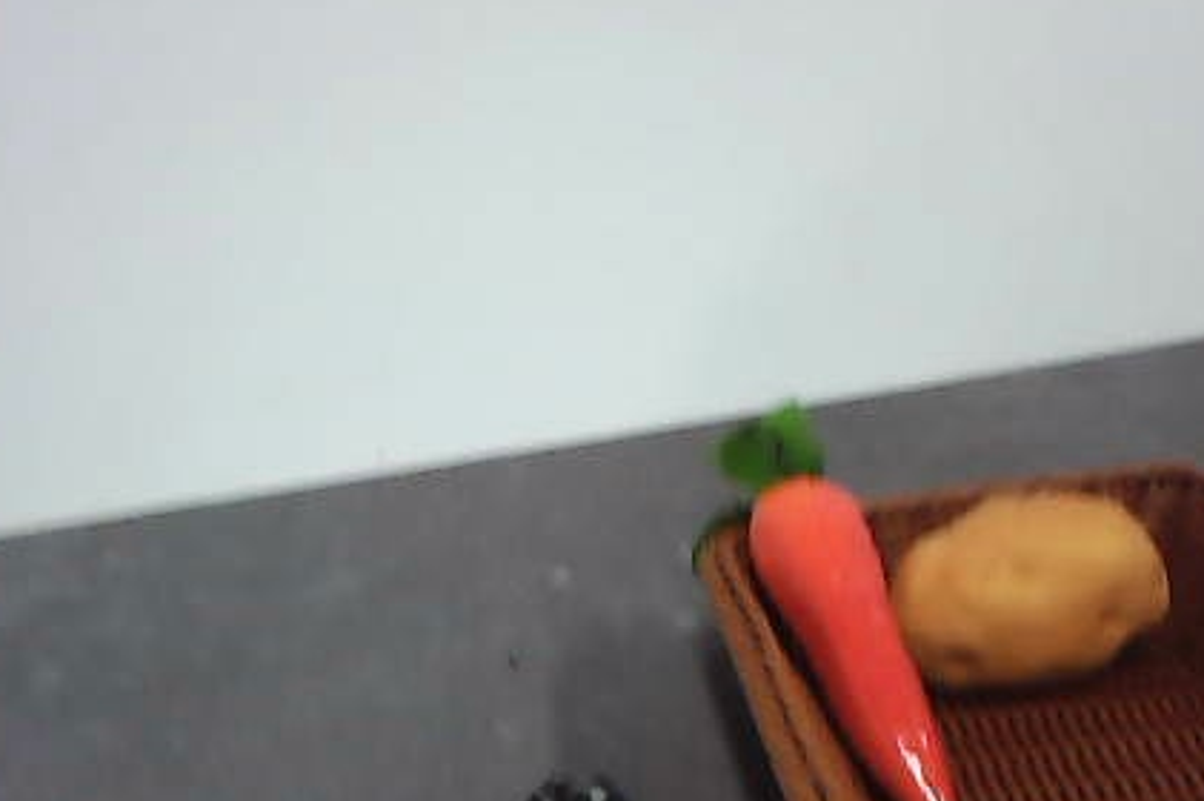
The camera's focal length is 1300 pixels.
**If you cropped inward from the right edge of this photo, which would be cut off first, the carrot near (819,564) or the potato near (1028,587)?
(a) the carrot
(b) the potato**
b

**If the carrot near (819,564) slid steadily leftward across the picture while the potato near (1028,587) stayed put, would their side-to-side gap shrink at first?
(a) yes
(b) no**
b

